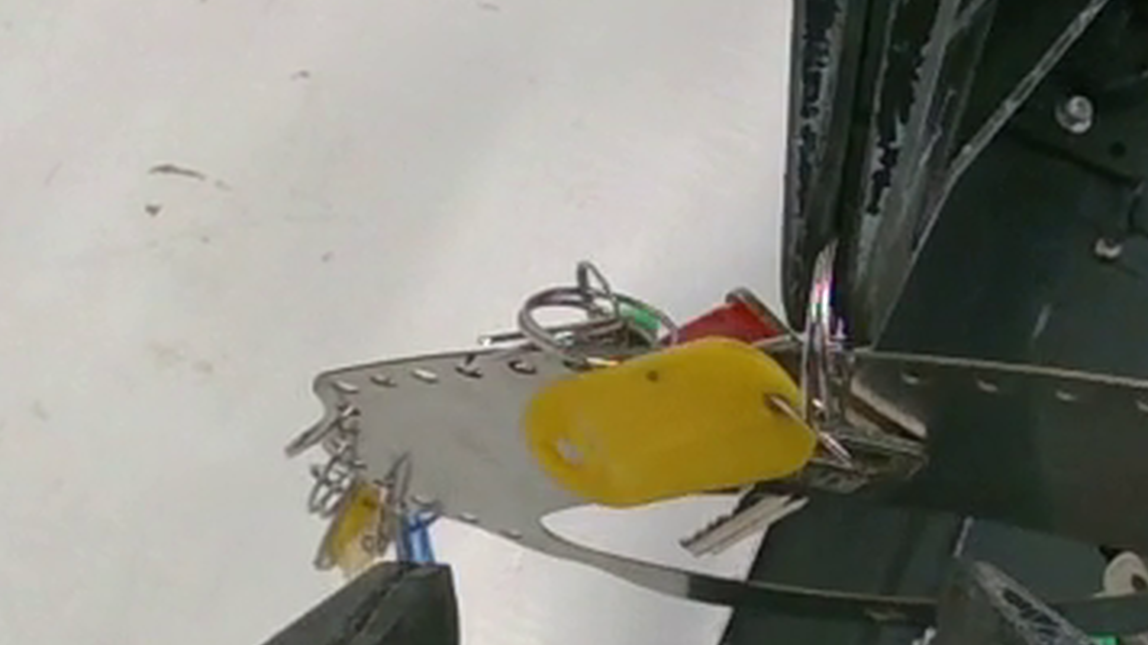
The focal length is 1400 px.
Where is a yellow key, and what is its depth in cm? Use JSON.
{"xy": [665, 427], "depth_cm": 18.3}
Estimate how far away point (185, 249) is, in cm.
46.7
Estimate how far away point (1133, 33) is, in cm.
54.2
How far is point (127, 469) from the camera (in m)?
0.44
